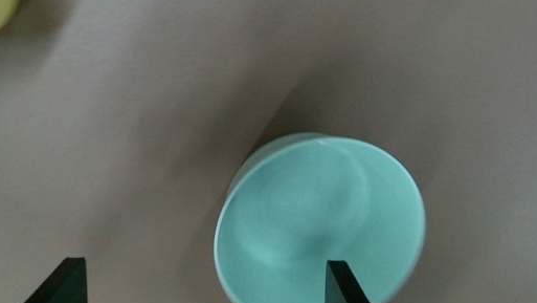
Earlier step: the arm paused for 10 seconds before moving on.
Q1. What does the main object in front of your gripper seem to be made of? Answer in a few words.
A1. Smooth plastic or ceramic

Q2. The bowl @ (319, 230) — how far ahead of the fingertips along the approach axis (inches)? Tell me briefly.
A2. 3.5 in along the approach axis.

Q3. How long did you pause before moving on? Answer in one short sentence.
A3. I paused for 10 seconds.

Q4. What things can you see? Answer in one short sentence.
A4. I can see a pale aqua bowl or cup, a plain greyish-brown surface, part of something yellowish in the corner, and my dark gripper fingers.

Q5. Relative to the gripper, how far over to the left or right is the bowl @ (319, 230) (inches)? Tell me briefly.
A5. Roughly 2.5 in right.

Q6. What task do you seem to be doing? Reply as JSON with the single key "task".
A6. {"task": "reaching for the pale aqua bowl or cup, probably to grasp it"}

